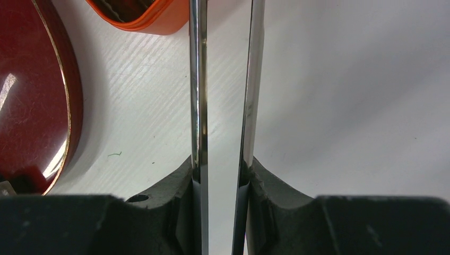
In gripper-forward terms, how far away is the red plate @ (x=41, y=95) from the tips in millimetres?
Approx. 78 mm
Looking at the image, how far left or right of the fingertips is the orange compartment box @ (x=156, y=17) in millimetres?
Left 36 mm
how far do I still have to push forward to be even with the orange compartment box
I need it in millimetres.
Approx. 49 mm
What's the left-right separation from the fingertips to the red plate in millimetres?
Left 171 mm
